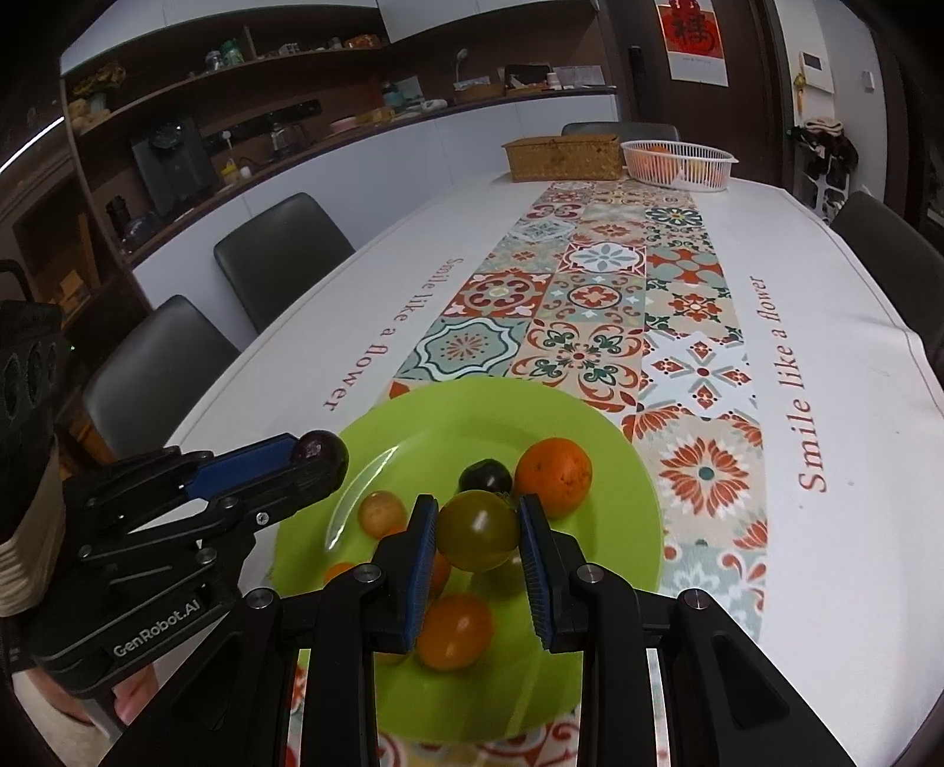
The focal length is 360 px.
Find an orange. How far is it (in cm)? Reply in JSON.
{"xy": [555, 469], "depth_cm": 16.9}
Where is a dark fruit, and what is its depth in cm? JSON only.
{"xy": [487, 475], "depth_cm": 18.9}
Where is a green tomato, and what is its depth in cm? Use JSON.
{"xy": [477, 528], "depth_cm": 10.7}
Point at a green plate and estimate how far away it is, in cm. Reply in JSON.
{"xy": [443, 427], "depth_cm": 24.0}
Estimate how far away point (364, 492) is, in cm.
22.2
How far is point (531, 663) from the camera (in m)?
0.130
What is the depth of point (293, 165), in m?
0.865
